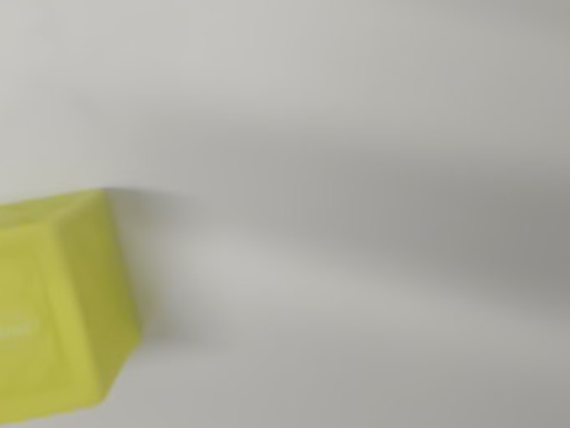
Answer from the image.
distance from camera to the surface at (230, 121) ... 27.1 centimeters
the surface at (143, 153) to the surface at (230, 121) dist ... 3.0 centimeters
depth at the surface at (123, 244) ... 28.1 centimeters
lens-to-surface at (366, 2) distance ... 26.2 centimeters
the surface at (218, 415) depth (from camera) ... 29.2 centimeters
